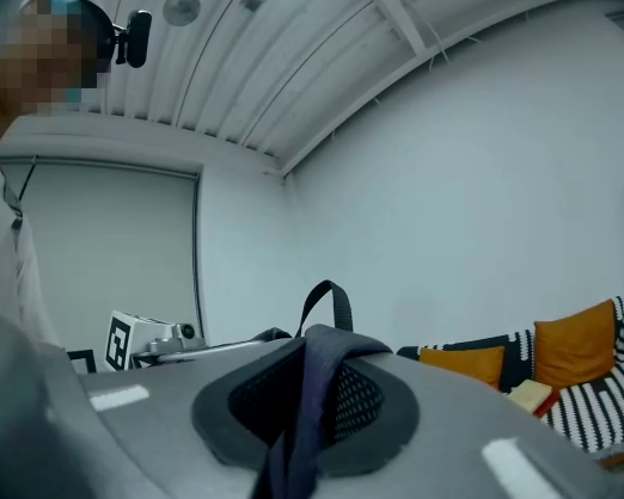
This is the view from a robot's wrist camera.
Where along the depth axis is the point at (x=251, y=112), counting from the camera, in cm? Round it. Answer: 167 cm.
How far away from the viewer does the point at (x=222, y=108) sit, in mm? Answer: 1520 mm.
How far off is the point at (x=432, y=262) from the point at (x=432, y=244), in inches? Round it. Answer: 5 in.
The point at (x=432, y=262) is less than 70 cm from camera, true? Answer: No.
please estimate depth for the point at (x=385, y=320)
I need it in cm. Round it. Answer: 145 cm.
